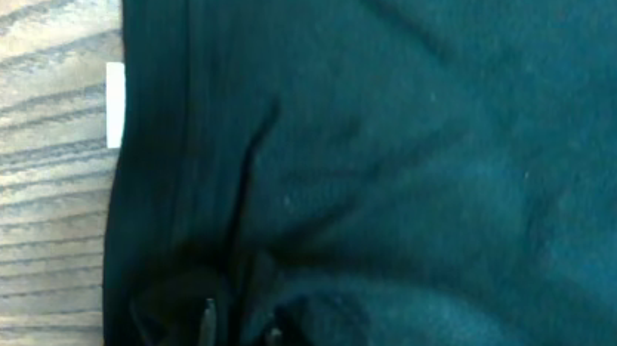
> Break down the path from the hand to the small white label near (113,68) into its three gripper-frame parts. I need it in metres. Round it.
0.04 m to the left; 0.03 m up; 0.07 m forward
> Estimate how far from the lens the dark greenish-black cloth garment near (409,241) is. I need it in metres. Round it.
0.16 m
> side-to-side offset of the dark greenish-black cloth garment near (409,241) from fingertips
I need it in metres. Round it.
0.06 m to the right
